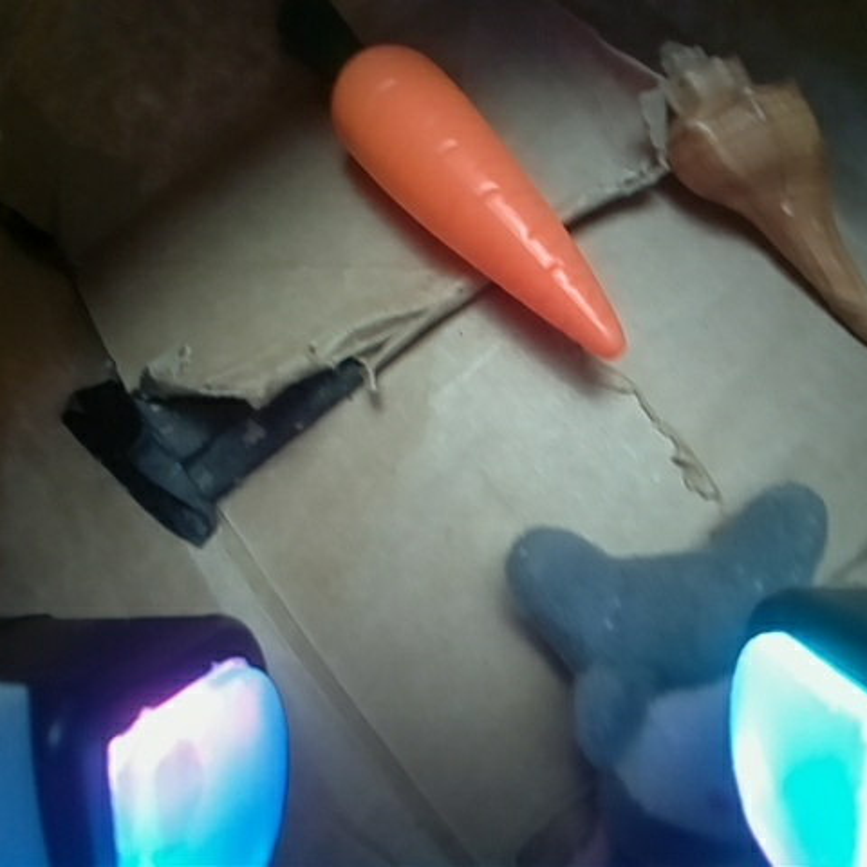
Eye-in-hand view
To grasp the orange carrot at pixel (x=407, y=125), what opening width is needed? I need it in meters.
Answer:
Probably around 0.022 m.
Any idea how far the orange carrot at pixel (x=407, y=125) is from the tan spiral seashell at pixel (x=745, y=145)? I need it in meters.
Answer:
The distance is about 0.073 m.
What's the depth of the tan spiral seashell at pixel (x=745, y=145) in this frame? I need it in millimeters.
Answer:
Maybe 124 mm.
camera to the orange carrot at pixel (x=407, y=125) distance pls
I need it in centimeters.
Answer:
Somewhere near 12.6 cm.
